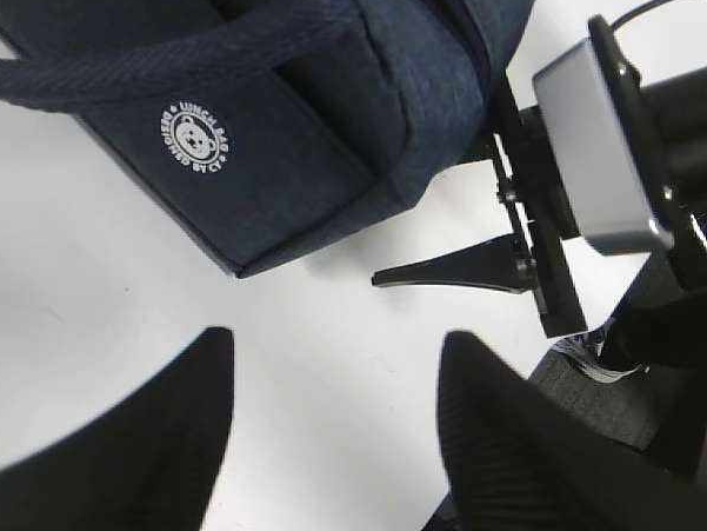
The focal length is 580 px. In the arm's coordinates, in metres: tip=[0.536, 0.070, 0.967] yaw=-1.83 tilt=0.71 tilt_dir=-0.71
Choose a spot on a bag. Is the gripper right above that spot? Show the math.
Bag: at (289, 104)
Spot straight below the gripper: (198, 382)
Gap right in the image: about 0.006 m
Gap up in the image: about 0.097 m
Image right, in the arm's axes = (cos(yaw), sin(yaw)) = (cos(-1.83), sin(-1.83)) = (-0.256, -0.967)
Image up, in the arm's axes = (-sin(yaw), cos(yaw)) = (0.967, -0.256)
Move = gap right * image right + gap up * image up = 0.006 * (-0.256, -0.967) + 0.097 * (0.967, -0.256) = (0.092, -0.031) m
Goal = tip + move = (0.536, 0.070) + (0.092, -0.031) = (0.628, 0.039) m
Length of the move = sqrt(0.092^2 + (-0.031)^2) = 0.097 m
Lined up (within 0.02 m)? 0.097 >= 0.02, so no
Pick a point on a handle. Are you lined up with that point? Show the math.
Handle: at (315, 10)
Spot straight below the gripper: (198, 382)
Gap right in the image: about -0.005 m, after correcting for the viewing angle (in raw pixels, the point is right of the landing spot)
Gap up in the image: about 0.092 m
Image right, in the arm's axes = (cos(yaw), sin(yaw)) = (cos(-1.83), sin(-1.83)) = (-0.256, -0.967)
Image up, in the arm's axes = (-sin(yaw), cos(yaw)) = (0.967, -0.256)
Move = gap right * image right + gap up * image up = -0.005 * (-0.256, -0.967) + 0.092 * (0.967, -0.256) = (0.090, -0.019) m
Goal = tip + move = (0.536, 0.070) + (0.090, -0.019) = (0.626, 0.051) m
Length of the move = sqrt(0.090^2 + (-0.019)^2) = 0.092 m
Lined up (within 0.02 m)? 0.092 >= 0.02, so no
